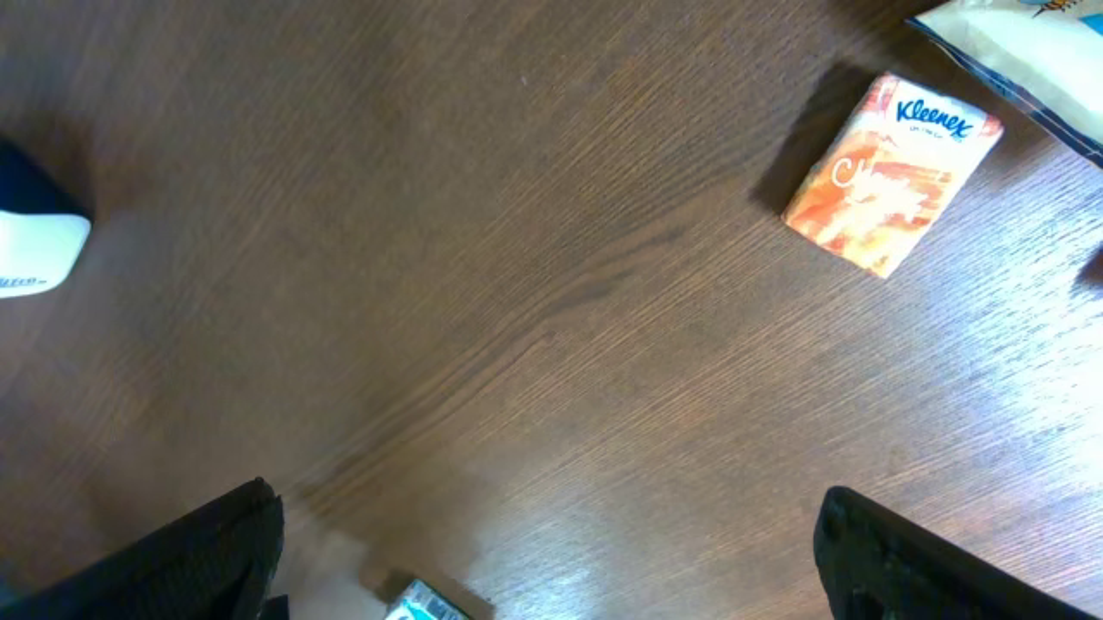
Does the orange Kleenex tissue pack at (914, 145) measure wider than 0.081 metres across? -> No
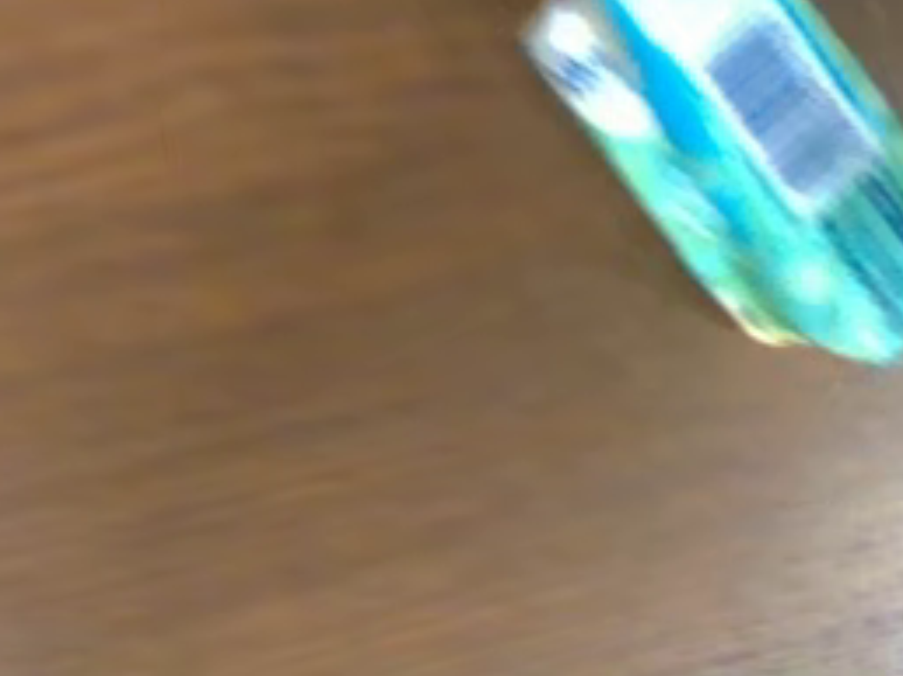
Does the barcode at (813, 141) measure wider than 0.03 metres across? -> No
